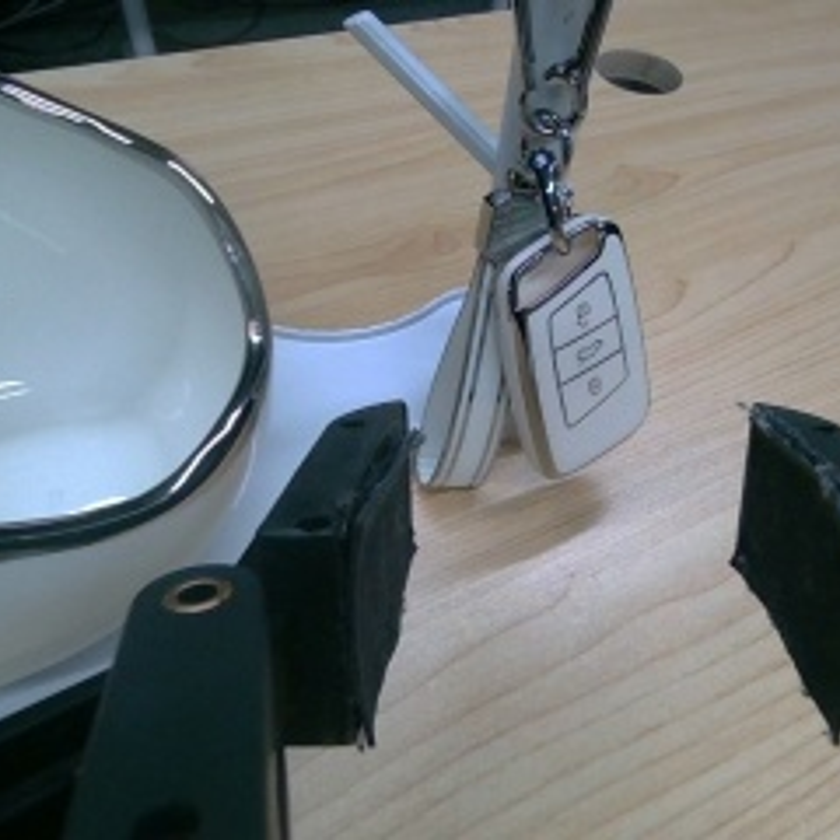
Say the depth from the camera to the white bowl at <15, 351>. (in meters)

0.195 meters

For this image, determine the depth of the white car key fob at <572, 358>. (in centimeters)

19.6 centimeters

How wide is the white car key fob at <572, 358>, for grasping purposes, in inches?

1.6 inches

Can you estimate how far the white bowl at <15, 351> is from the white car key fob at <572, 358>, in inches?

5.7 inches

